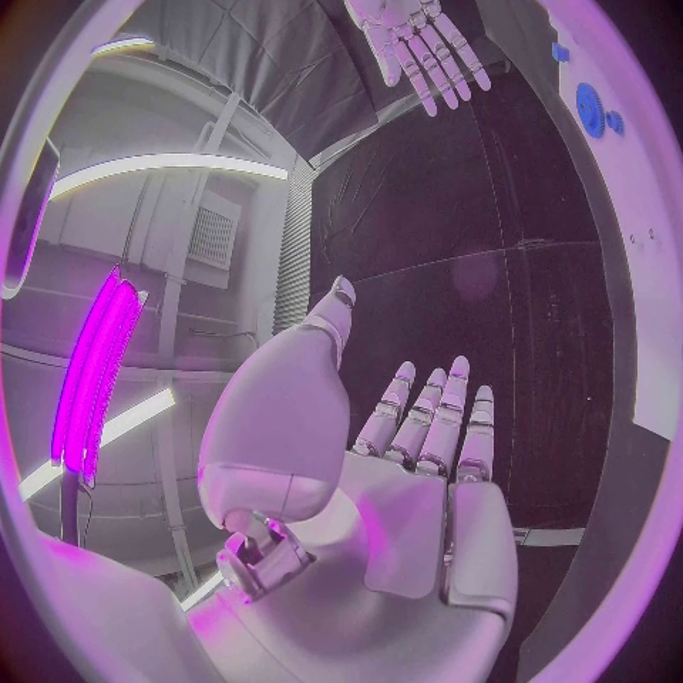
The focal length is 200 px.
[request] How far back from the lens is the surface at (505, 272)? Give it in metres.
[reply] 0.477 metres
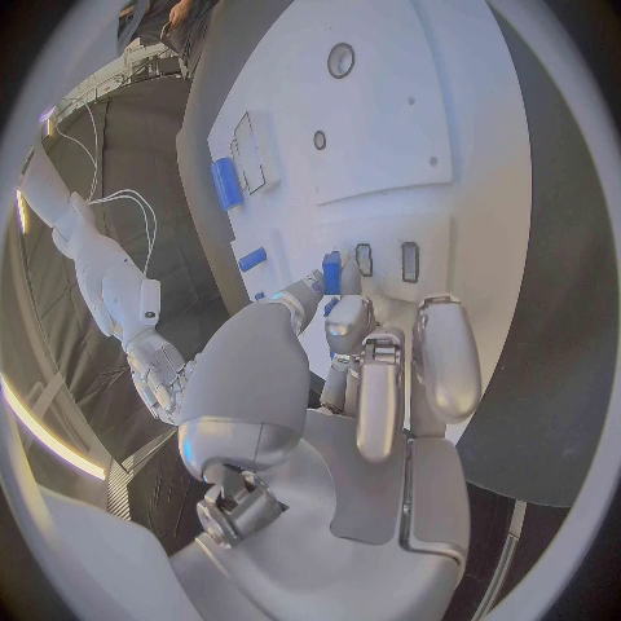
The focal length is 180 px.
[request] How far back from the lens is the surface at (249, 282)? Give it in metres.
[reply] 0.317 metres
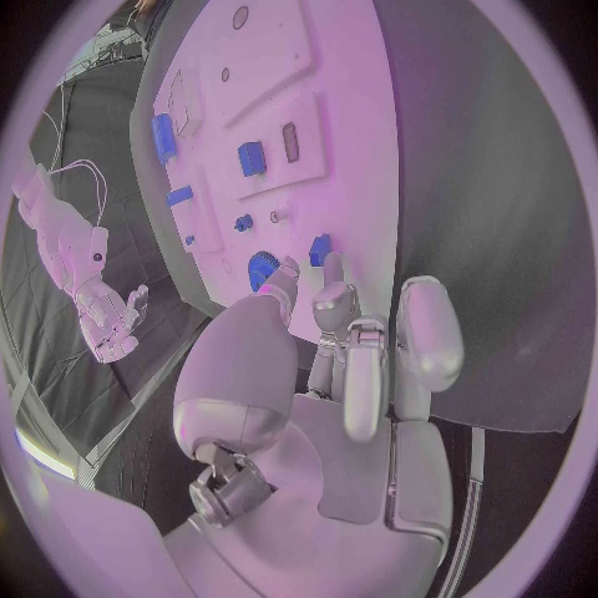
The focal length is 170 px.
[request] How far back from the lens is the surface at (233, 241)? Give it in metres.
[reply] 0.224 metres
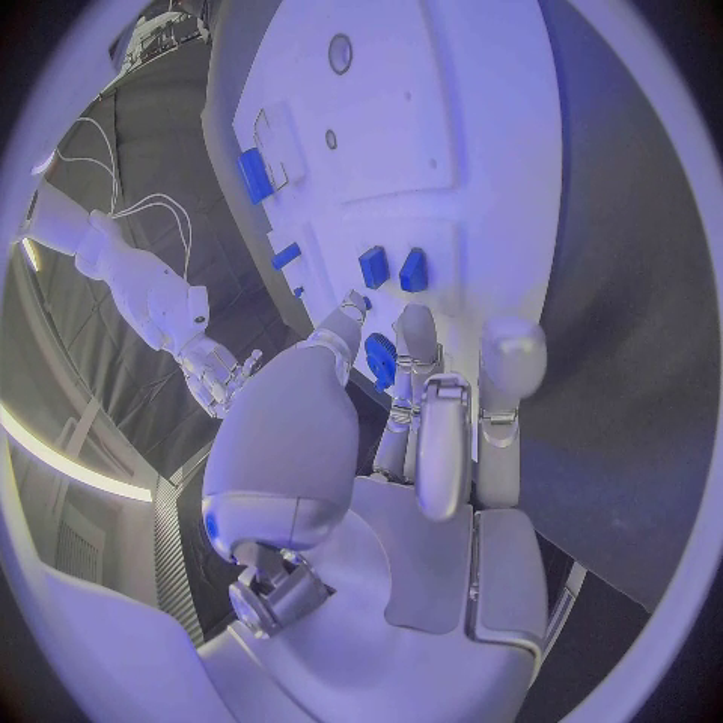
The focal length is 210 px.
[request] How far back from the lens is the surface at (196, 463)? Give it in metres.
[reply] 1.008 metres
